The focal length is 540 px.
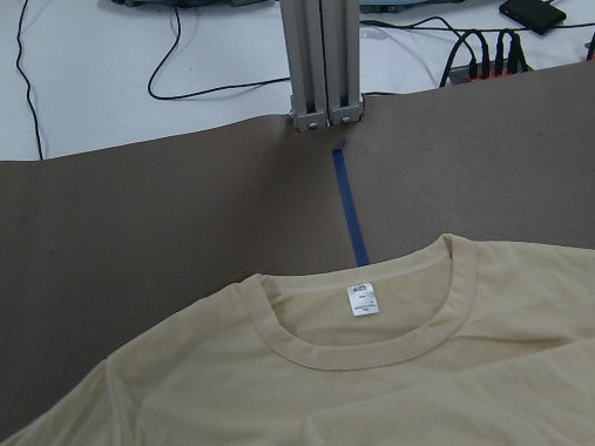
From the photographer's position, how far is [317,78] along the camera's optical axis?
477 millimetres

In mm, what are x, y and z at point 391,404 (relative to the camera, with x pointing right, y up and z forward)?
(66, -128, 393)

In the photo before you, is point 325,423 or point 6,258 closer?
point 325,423

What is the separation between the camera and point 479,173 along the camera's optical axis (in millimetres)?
493

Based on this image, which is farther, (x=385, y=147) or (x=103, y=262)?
(x=385, y=147)

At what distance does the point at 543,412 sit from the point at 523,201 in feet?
0.57

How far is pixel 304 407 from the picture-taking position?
1.315 ft

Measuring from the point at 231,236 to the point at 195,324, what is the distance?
0.281 ft

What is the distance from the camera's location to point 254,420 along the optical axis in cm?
40.0

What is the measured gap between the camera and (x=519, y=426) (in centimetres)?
38.0

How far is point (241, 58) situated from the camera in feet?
2.50

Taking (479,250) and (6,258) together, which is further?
(6,258)

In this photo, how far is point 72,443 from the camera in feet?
1.32

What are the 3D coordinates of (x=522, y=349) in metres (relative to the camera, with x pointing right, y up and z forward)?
(0.164, -0.092, 0.409)

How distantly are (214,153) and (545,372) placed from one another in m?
0.34

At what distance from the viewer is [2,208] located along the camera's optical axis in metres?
0.53

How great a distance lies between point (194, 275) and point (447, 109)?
29.0cm

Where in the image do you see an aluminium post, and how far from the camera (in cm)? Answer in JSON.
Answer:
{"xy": [313, 29], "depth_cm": 43.3}
